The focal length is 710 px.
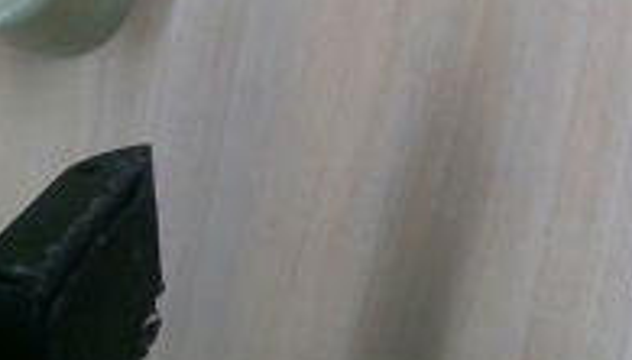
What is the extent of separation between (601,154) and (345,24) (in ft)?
0.224

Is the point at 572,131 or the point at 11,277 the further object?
the point at 572,131

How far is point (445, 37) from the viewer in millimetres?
167

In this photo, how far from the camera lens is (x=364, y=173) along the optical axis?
6.74 inches

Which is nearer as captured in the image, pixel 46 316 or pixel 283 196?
pixel 46 316

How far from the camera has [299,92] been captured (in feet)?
0.568

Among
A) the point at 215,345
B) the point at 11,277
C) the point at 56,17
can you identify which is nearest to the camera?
the point at 11,277

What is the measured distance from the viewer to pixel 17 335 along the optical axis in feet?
0.221

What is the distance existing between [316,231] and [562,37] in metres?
0.075

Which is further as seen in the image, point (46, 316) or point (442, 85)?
point (442, 85)

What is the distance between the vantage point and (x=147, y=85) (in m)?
0.179

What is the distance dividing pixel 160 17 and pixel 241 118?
0.109 ft

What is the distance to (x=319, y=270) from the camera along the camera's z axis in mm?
174

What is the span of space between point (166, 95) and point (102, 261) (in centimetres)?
10.5

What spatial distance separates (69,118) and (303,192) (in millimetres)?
64

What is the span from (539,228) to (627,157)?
26 mm

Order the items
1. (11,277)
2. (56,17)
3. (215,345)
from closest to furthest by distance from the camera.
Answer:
1. (11,277)
2. (56,17)
3. (215,345)

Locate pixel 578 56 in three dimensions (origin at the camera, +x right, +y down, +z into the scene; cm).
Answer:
(6.2, -2.9, 16.2)

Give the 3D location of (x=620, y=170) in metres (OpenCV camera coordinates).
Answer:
(0.071, -0.002, 0.162)

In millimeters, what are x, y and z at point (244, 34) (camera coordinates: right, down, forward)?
(-18, -36, 175)

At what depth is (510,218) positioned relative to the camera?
0.545 feet

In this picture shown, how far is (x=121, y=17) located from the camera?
177 mm

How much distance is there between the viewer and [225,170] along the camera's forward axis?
0.177 meters
